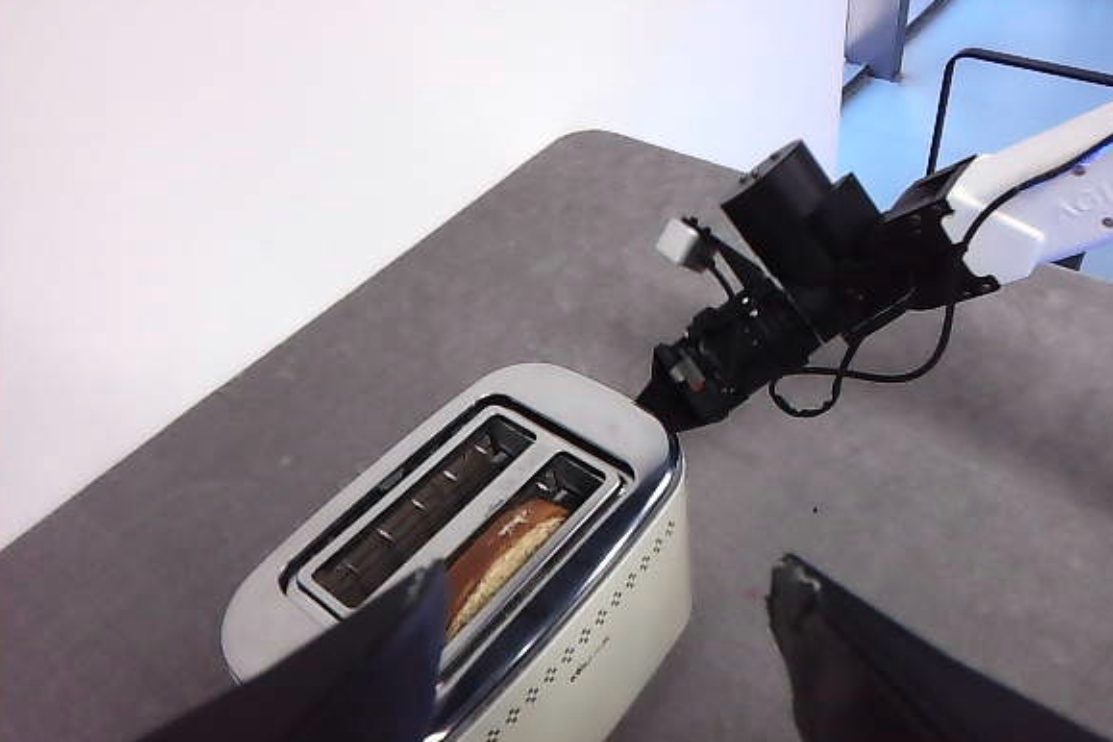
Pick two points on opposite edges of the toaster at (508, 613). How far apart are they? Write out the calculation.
Physical span: about 21.5 cm
Endpoints: (370, 467), (614, 725)
Span in pixels = sqrt((614 - 370)^2 + (725 - 467)^2) = 355 px
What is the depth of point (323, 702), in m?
0.087
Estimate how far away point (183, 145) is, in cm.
71.7
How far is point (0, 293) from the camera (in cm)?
64.8
